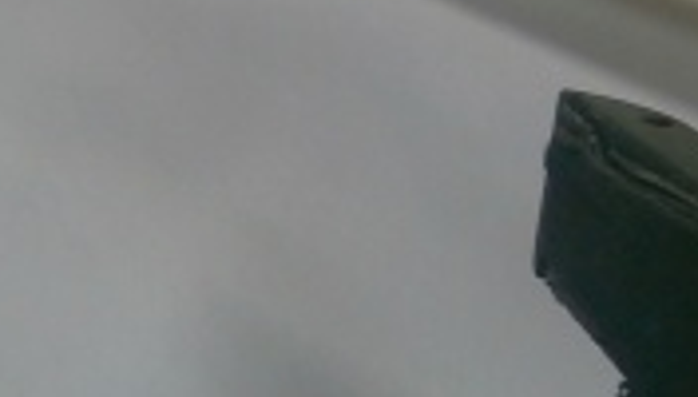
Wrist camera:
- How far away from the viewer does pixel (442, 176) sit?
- About 172 millimeters.
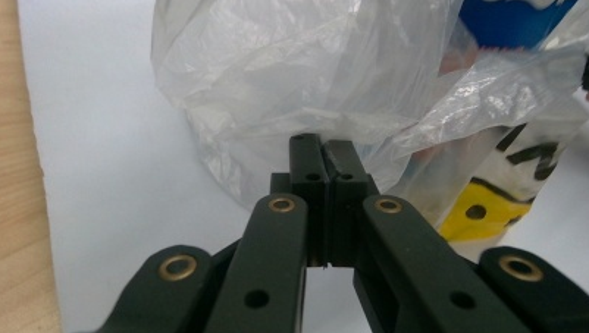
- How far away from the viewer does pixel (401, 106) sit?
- About 116 millimeters.
